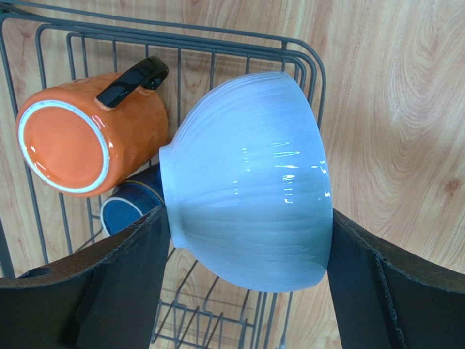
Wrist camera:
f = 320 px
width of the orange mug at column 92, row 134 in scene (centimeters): 11.5
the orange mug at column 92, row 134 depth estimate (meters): 0.216
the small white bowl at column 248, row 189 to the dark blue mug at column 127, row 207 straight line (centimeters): 15.2
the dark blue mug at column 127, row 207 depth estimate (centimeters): 24.2
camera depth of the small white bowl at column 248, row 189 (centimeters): 12.4
